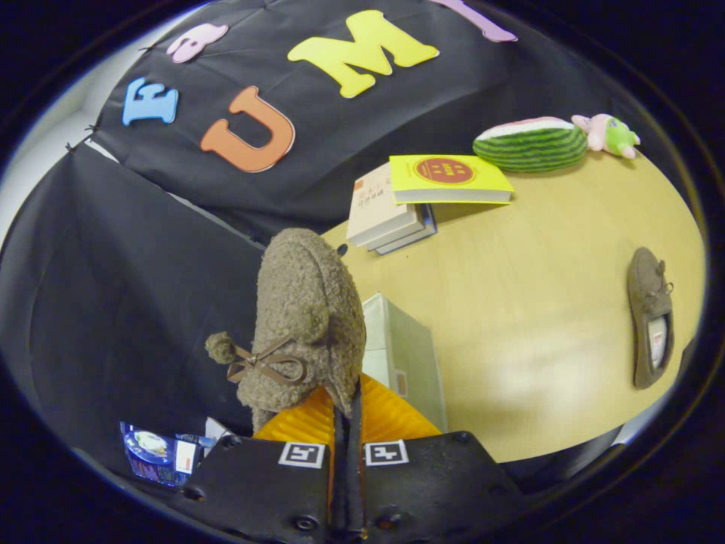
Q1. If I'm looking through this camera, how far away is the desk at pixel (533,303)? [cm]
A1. The camera is 34 centimetres from the desk at pixel (533,303).

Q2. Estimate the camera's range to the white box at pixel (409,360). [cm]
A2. 31 centimetres from the camera.

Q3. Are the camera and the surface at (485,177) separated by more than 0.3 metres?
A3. yes

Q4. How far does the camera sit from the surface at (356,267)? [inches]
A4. About 28 inches.

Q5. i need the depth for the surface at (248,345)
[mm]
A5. Looks like 927 millimetres.

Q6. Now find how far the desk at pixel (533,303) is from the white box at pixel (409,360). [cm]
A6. My estimate is 24 centimetres.

